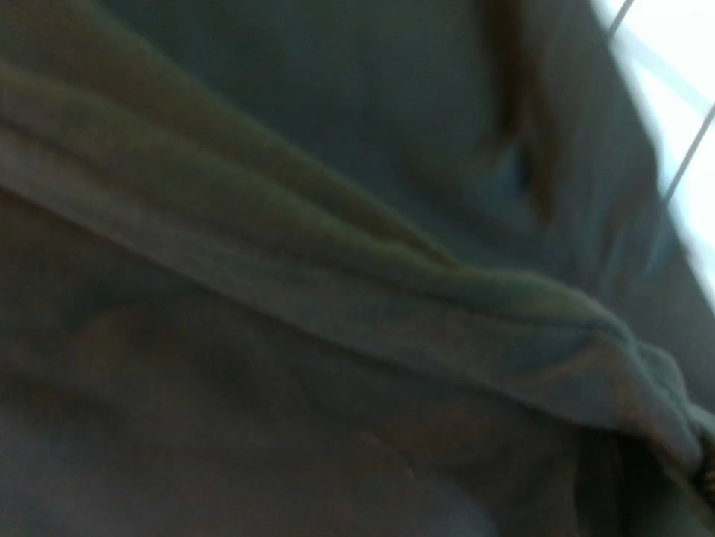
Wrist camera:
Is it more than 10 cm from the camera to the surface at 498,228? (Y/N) Y
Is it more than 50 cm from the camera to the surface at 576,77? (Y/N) N
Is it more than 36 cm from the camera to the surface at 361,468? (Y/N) N
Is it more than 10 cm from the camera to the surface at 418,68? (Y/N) Y
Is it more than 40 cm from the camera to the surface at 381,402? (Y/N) N
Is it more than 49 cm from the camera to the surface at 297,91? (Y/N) N
